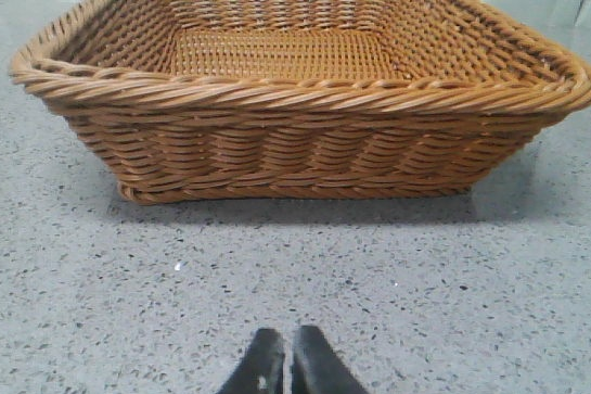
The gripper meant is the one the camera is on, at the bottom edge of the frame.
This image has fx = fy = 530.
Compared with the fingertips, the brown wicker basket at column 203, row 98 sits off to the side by 3 cm to the left.
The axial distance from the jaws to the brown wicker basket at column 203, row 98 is 10 cm.
